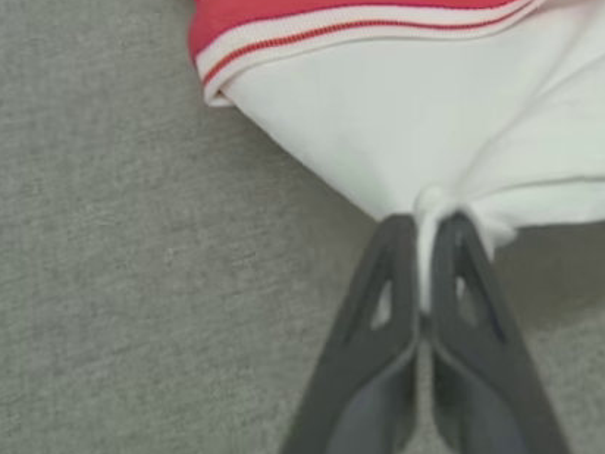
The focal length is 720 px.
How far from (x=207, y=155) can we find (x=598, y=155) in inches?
4.26

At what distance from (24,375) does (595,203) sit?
0.136m

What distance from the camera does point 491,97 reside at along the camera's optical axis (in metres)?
0.170

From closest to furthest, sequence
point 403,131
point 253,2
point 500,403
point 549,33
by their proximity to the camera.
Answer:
1. point 500,403
2. point 403,131
3. point 549,33
4. point 253,2

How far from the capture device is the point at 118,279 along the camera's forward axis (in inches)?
7.42

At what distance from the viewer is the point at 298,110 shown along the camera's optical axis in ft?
0.568

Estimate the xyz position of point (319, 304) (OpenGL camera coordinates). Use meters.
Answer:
(0.005, -0.019, -0.178)

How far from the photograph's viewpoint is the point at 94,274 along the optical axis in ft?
0.624

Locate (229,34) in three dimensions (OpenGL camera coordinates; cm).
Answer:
(-1.9, 5.2, -19.4)

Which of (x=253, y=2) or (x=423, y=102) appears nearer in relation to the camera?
(x=423, y=102)

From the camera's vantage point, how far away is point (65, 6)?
246 millimetres

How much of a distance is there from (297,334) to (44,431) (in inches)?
2.37

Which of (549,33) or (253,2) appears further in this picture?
(253,2)

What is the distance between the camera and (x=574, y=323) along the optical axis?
6.63 inches

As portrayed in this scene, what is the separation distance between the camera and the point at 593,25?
0.181 metres

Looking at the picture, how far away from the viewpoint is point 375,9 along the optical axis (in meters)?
0.197

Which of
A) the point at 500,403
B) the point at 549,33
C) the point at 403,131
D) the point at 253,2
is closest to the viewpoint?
the point at 500,403

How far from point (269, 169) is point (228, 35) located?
38 mm

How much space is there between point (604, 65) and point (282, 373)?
105 millimetres

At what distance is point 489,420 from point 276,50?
0.445 ft

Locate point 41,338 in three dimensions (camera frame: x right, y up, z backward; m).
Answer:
(-0.062, -0.026, -0.183)

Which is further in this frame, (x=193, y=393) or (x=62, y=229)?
(x=62, y=229)

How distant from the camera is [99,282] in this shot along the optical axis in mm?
189
